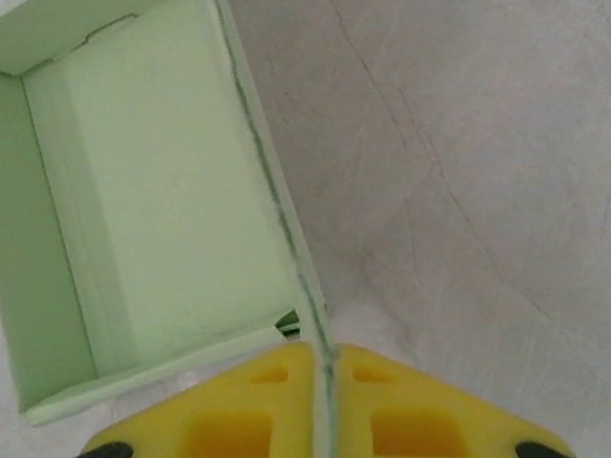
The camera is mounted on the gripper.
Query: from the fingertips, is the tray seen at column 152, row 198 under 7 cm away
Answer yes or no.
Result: No
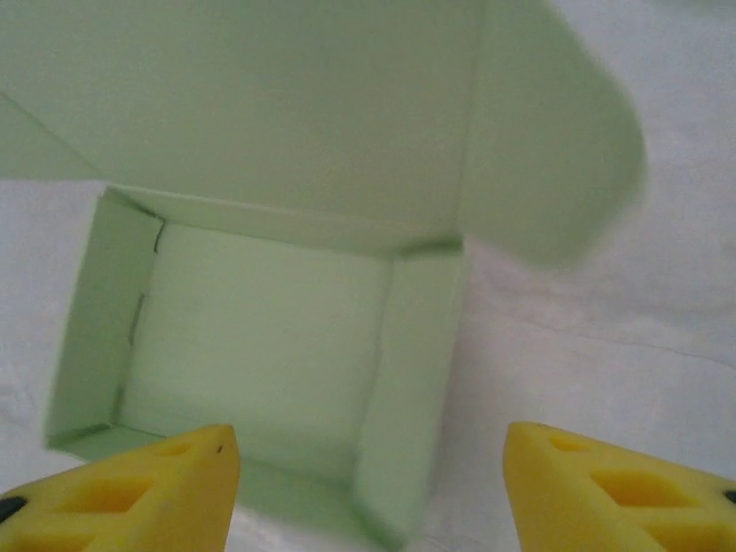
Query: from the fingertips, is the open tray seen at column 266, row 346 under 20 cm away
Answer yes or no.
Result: Yes
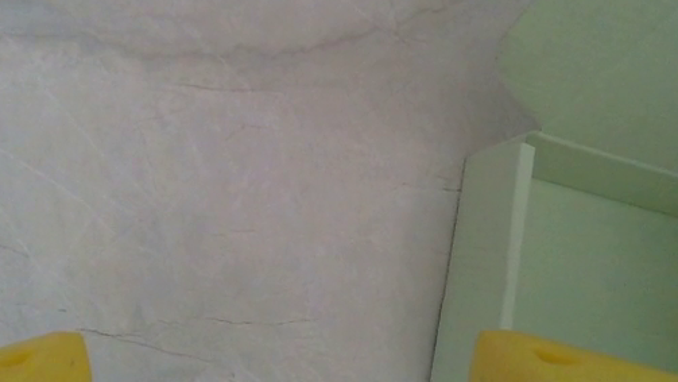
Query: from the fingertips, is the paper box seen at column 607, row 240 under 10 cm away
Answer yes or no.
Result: No
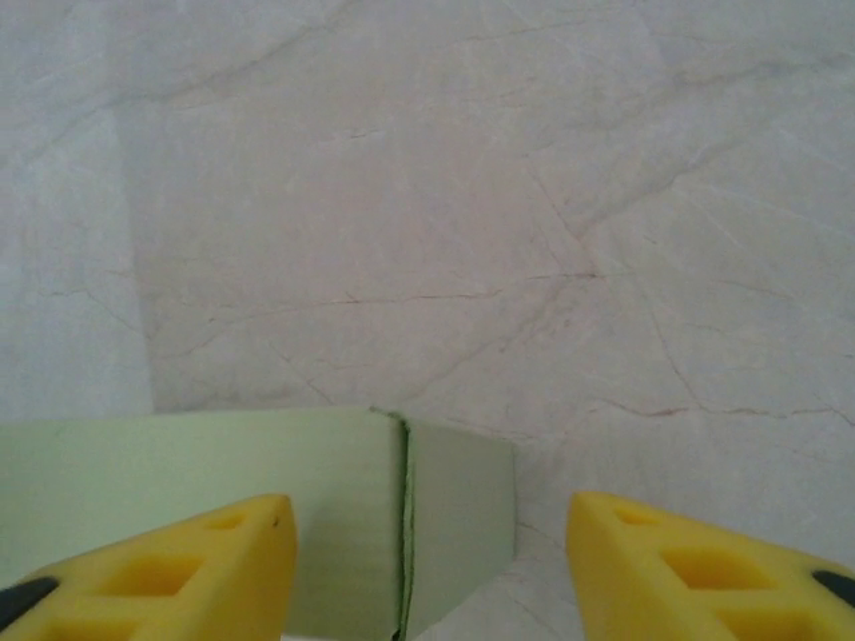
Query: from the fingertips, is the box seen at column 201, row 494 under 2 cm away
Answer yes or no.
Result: No
